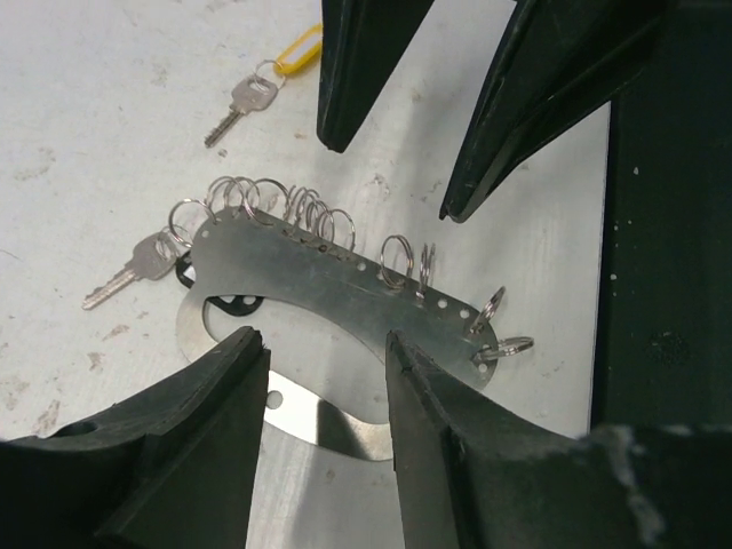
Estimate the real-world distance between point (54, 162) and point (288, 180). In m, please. 0.141m
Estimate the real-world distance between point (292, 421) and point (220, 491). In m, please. 0.112m
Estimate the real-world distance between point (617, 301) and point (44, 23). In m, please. 0.388m
